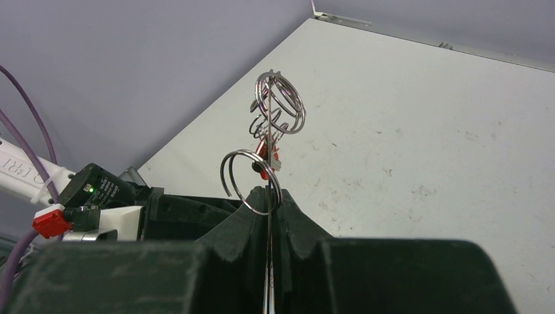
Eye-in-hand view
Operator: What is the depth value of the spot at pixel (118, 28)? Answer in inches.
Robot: 23.1 inches
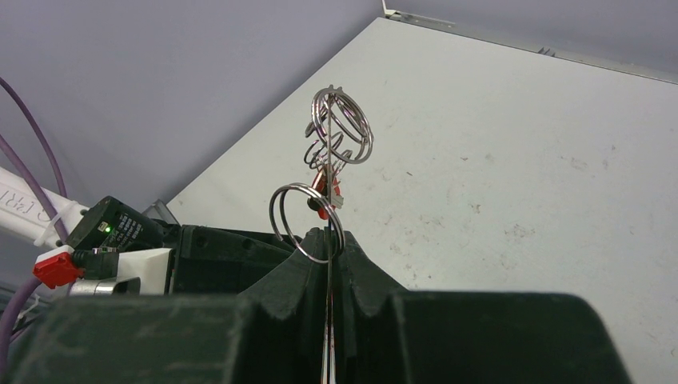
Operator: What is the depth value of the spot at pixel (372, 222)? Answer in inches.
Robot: 22.0 inches
